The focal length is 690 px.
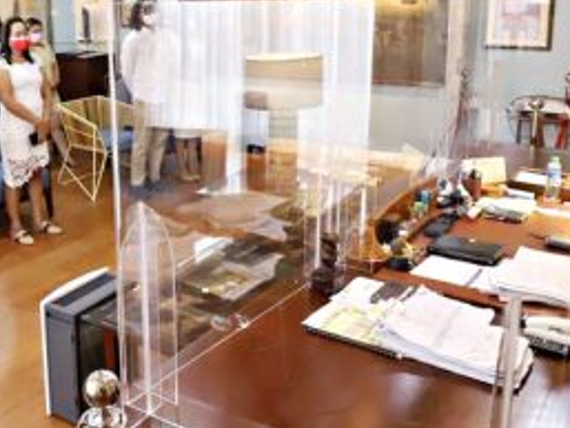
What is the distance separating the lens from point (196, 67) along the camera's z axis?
196cm

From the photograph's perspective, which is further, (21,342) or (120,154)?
(21,342)

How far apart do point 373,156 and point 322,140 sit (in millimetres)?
529

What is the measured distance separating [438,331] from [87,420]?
0.94 m

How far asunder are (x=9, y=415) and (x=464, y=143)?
263 cm

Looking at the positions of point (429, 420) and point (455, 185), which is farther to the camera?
point (455, 185)

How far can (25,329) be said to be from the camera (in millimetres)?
3457

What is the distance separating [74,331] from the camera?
8.46ft

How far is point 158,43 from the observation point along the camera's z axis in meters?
1.95

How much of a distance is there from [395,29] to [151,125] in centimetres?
137

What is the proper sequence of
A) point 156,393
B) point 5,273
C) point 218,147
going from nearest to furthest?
point 156,393
point 218,147
point 5,273

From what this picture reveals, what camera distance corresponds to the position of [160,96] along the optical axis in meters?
1.99

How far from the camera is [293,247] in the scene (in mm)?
2268

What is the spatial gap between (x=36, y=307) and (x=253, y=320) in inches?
84.8

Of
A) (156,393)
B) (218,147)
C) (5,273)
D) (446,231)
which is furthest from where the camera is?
(5,273)

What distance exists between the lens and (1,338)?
334 centimetres

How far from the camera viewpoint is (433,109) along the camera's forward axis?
3.52 m

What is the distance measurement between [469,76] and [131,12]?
8.92ft

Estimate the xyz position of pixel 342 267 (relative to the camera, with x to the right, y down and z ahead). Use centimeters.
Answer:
(16, 16, 238)

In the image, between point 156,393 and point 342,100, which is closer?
point 156,393

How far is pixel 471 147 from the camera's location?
4.03 meters

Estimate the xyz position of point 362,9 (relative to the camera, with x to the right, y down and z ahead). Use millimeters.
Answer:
(242, -677, 2344)

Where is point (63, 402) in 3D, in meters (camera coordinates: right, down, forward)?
(-0.90, 0.77, 2.77)
